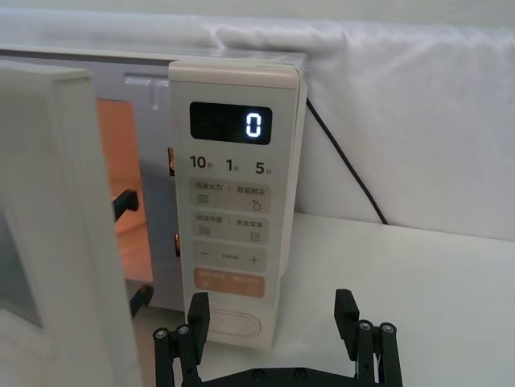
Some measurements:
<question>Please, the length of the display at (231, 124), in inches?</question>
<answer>around 2.1 in</answer>
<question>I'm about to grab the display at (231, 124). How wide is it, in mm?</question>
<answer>It measures about 24 mm.</answer>
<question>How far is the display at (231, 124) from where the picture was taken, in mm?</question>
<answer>It's 206 mm away.</answer>
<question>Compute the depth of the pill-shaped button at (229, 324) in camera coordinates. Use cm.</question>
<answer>I'd say 29.0 cm.</answer>
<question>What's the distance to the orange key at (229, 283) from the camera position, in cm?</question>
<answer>It's roughly 26.7 cm from the lens.</answer>
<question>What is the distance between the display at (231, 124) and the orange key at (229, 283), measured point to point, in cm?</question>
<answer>Roughly 13.4 cm.</answer>
